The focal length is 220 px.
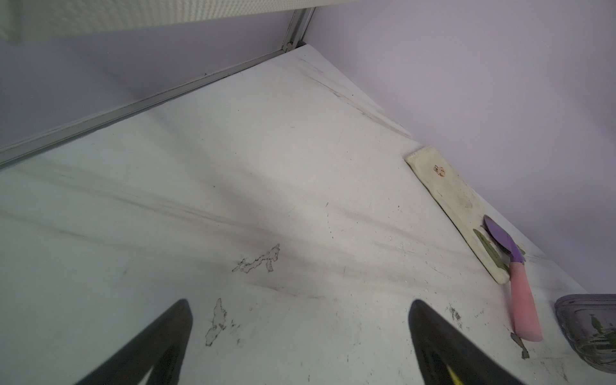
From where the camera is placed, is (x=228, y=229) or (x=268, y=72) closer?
(x=228, y=229)

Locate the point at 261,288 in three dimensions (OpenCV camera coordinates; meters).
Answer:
(-0.035, 0.078, 0.184)

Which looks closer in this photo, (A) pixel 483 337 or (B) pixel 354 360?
(B) pixel 354 360

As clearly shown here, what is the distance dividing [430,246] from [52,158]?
414 mm

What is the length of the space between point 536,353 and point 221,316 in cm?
42.8

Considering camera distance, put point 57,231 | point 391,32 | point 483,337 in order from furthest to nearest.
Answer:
point 391,32 > point 483,337 > point 57,231

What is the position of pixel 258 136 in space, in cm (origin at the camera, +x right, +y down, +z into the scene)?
(-5.5, -6.2, 26.9)

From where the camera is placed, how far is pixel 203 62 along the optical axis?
1.040ft

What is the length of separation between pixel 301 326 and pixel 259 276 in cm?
5.3

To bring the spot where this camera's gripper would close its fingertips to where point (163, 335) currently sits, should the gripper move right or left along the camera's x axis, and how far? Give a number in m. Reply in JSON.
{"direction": "left", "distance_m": 0.048}

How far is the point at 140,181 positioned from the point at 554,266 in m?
0.759

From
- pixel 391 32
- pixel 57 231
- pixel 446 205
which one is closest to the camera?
pixel 57 231

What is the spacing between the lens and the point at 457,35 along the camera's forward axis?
377 millimetres

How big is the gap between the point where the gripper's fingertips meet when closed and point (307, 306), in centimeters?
11.0

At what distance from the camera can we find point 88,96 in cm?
21.7

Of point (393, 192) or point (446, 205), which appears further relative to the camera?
point (446, 205)

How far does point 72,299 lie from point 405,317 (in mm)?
279

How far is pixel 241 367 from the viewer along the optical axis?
5.99 inches

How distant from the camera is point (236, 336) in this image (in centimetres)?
16.0

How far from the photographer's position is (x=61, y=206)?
0.500ft

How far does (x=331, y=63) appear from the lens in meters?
0.484

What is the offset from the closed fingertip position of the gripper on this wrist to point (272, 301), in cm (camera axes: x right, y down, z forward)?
(-2.4, 3.7, 8.9)

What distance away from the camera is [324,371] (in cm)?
17.4

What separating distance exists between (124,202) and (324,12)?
479 mm

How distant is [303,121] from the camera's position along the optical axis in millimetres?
324

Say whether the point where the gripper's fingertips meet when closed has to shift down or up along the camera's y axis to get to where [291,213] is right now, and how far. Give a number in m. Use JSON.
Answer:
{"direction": "up", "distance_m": 0.026}

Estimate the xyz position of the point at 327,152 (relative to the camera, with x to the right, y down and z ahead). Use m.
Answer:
(0.035, -0.050, 0.314)
